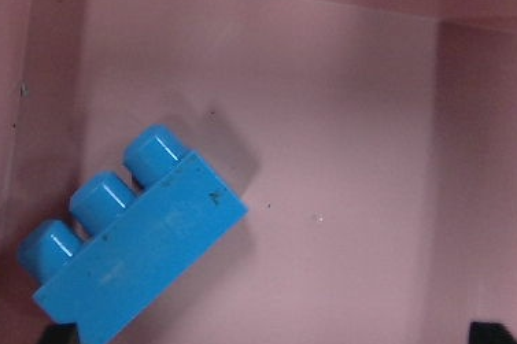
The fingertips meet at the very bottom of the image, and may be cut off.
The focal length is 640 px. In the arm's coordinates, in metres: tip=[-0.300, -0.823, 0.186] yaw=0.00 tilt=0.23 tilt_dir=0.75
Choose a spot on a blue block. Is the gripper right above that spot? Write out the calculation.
Blue block: at (99, 280)
Going straight down, the gripper lands at: (210, 240)
Offset right in the image ≈ -0.051 m
Offset up in the image ≈ -0.015 m
Image right, in the arm's axes = (cos(yaw), sin(yaw)) = (cos(0.00), sin(0.00)) = (1.000, 0.000)
Image up, in the arm's axes = (-sin(yaw), cos(yaw)) = (0.000, 1.000)
Move = offset right × image right + offset up × image up = -0.051 × (1.000, 0.000) + (-0.015) × (0.000, 1.000) = (-0.051, -0.015) m
Target = tip + move = (-0.300, -0.823) + (-0.051, -0.015) = (-0.351, -0.838) m
Distance to move = √((-0.051)² + (-0.015)²) = 0.053 m
Lined up (within 0.02 m)? 0.053 ≥ 0.02, so no
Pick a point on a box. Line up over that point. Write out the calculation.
Box: at (428, 107)
Going straight down, the gripper lands at: (210, 240)
Offset right in the image ≈ 0.133 m
Offset up in the image ≈ 0.061 m
Image right, in the arm's axes = (cos(yaw), sin(yaw)) = (cos(0.00), sin(0.00)) = (1.000, 0.000)
Image up, in the arm's axes = (-sin(yaw), cos(yaw)) = (0.000, 1.000)
Move = offset right × image right + offset up × image up = 0.133 × (1.000, 0.000) + 0.061 × (0.000, 1.000) = (0.133, 0.061) m
Target = tip + move = (-0.300, -0.823) + (0.133, 0.061) = (-0.167, -0.762) m
Distance to move = √(0.133² + 0.061²) = 0.146 m
Lined up already (within 0.02 m)? 0.146 ≥ 0.02, so no
